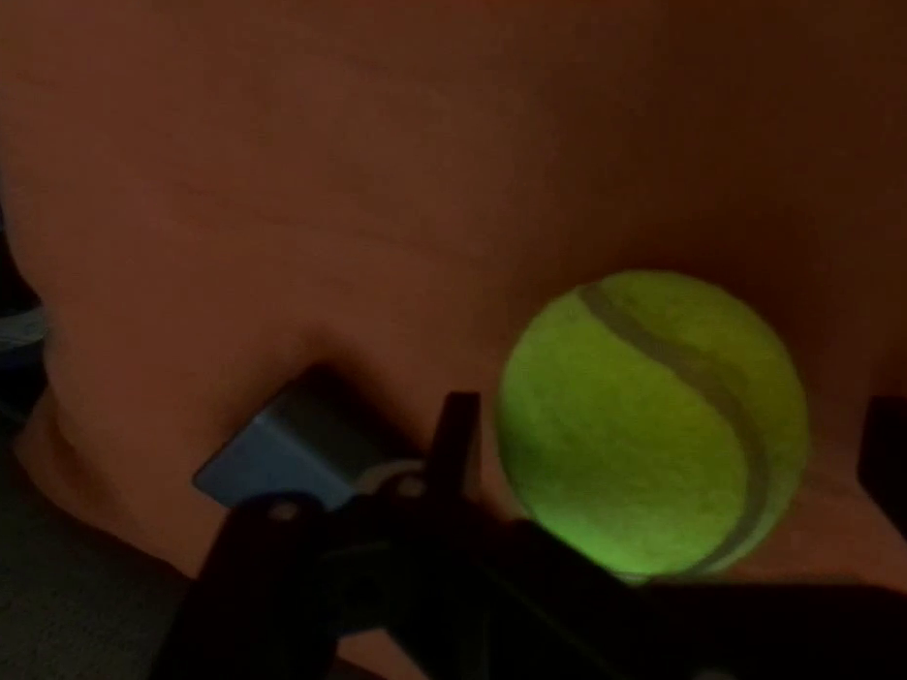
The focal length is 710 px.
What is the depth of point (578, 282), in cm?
15.5
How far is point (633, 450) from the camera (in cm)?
12.1
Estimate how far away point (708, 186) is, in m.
0.145
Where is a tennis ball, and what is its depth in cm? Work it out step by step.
Pixel: (656, 417)
Edge pixels: (520, 337), (786, 507)
Size in the image = sqrt((786 - 520)**2 + (507 - 337)**2) = 316 px
True size ~ 5.8 cm
Distance from the camera = focal length * true size / size in the image = 710 * 5.8 / 316 = 13.0 cm
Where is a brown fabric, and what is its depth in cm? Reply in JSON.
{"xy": [324, 172], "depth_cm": 15.7}
